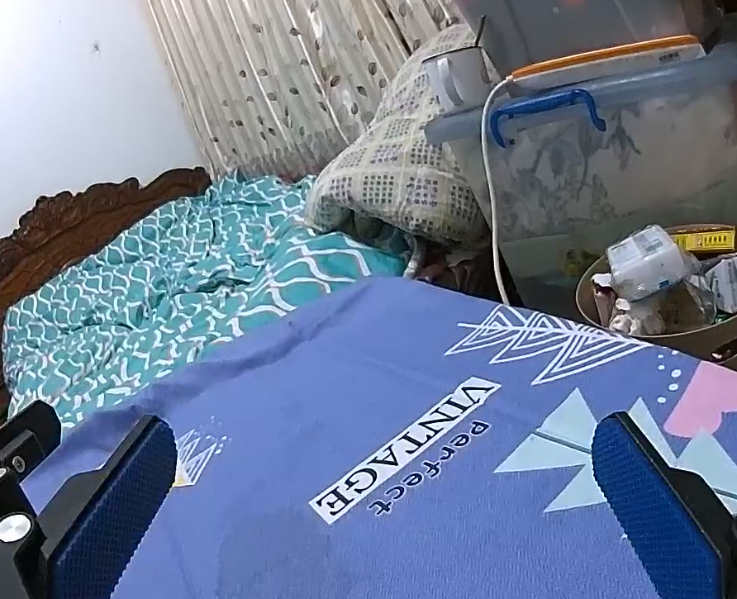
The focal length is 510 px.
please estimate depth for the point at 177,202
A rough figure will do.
2383 millimetres
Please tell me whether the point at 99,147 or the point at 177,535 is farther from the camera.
the point at 99,147
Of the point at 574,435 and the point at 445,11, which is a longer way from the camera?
the point at 445,11
